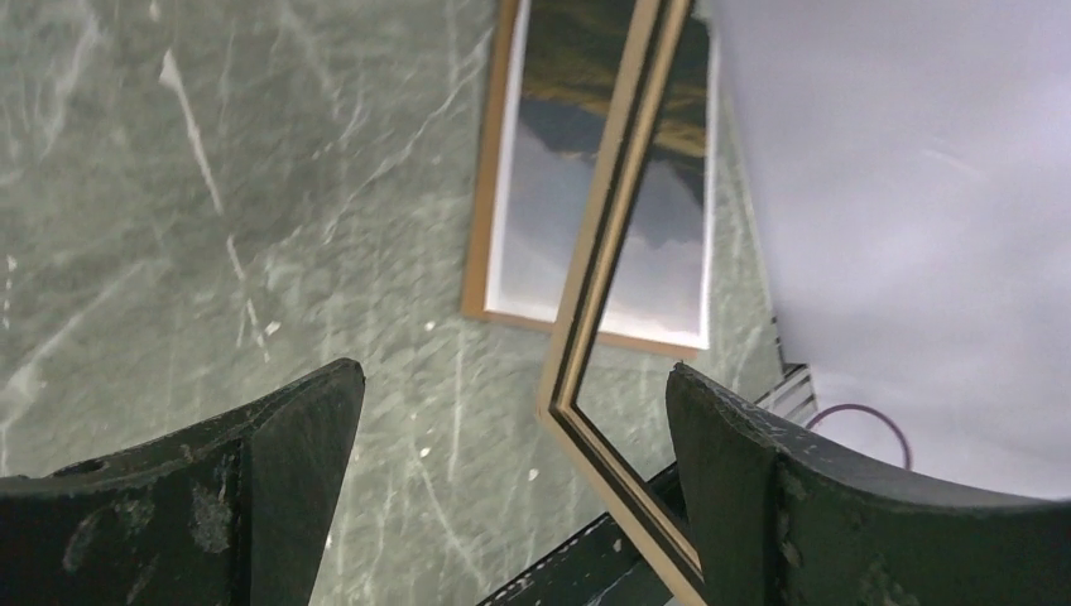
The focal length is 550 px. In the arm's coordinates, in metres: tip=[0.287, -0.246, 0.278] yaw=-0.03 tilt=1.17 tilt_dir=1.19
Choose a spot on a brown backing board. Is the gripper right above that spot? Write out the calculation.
Brown backing board: at (474, 284)
Going straight down, the gripper lands at: (271, 380)
Offset right in the picture ≈ 0.143 m
Offset up in the picture ≈ 0.080 m
Picture right, in the arm's axes = (cos(yaw), sin(yaw)) = (cos(-0.03), sin(-0.03)) = (1.000, -0.030)
Picture up, in the arm's axes = (-sin(yaw), cos(yaw)) = (0.030, 1.000)
Move = offset right × picture right + offset up × picture up = 0.143 × (1.000, -0.030) + 0.080 × (0.030, 1.000) = (0.145, 0.076) m
Goal = tip + move = (0.287, -0.246) + (0.145, 0.076) = (0.432, -0.170) m
Distance to move = √(0.145² + 0.076²) = 0.164 m
Lined up (within 0.02 m)? 0.164 ≥ 0.02, so no
